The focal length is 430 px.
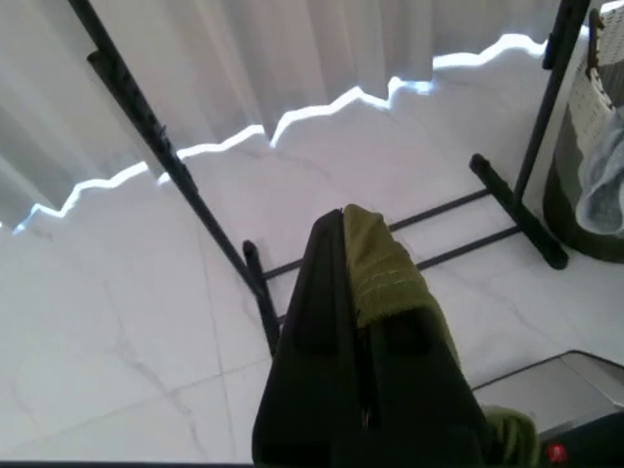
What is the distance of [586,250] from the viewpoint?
1.002 meters

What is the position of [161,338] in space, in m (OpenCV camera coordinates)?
(-0.400, 0.280, 1.118)

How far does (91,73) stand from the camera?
1.159 m

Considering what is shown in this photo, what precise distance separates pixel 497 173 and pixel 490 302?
16.34 inches

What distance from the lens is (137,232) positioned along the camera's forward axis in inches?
53.17

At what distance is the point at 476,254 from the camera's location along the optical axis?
108.3cm

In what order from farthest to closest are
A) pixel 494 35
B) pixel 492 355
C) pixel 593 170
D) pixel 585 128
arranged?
1. pixel 494 35
2. pixel 492 355
3. pixel 585 128
4. pixel 593 170

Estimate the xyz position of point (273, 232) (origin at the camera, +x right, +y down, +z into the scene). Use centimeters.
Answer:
(-11.3, -0.5, 125.5)

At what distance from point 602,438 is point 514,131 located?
952mm

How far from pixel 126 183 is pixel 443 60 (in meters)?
1.214

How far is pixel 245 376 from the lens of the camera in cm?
101.6

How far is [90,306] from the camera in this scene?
1.223 m

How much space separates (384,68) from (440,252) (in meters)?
0.665

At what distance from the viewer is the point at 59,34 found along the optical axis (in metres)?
1.067

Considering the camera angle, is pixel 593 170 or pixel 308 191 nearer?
pixel 593 170

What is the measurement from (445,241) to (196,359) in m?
0.715

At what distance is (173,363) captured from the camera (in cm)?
106.9

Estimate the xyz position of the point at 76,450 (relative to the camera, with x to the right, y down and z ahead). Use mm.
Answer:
(-563, 517, 988)

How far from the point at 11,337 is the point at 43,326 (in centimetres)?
10.2

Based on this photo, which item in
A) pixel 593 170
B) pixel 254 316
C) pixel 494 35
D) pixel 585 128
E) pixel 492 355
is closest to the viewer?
pixel 593 170

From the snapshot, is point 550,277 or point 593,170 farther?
point 550,277

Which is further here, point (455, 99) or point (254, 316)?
point (455, 99)

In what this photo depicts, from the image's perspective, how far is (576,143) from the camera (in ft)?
2.771
